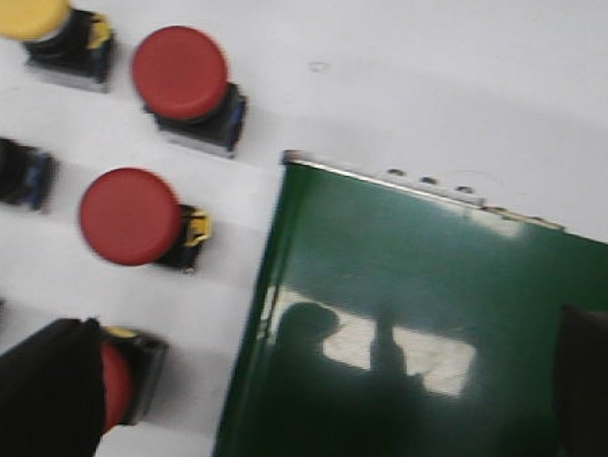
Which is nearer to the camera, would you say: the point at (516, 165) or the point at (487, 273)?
The point at (487, 273).

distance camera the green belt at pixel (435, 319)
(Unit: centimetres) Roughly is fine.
25 centimetres.

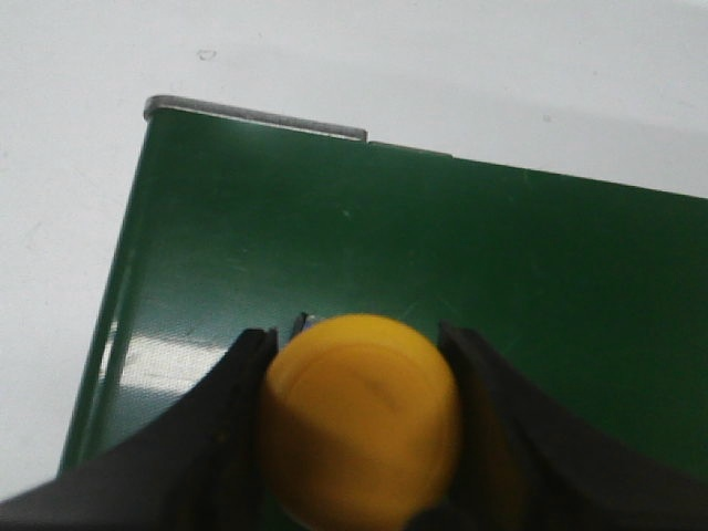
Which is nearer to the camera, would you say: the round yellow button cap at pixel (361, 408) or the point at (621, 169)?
The round yellow button cap at pixel (361, 408).

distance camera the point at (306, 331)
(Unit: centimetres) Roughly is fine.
11 centimetres.

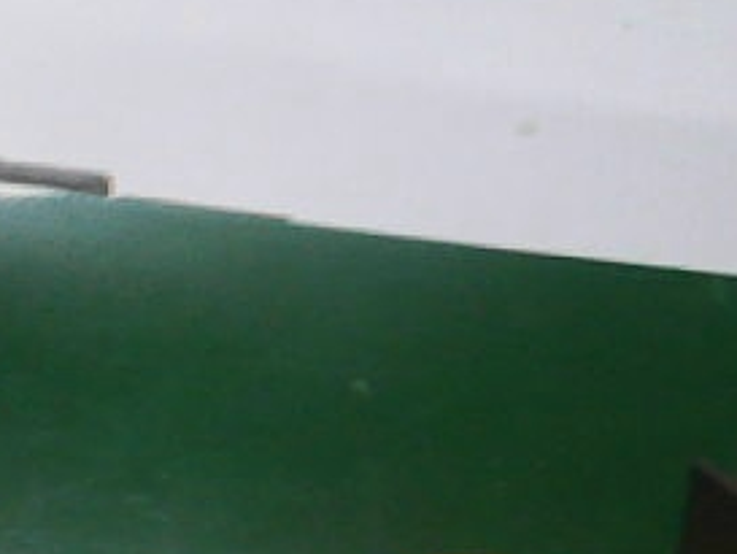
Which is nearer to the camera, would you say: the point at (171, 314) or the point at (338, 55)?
The point at (171, 314).

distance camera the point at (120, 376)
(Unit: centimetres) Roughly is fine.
22 centimetres.

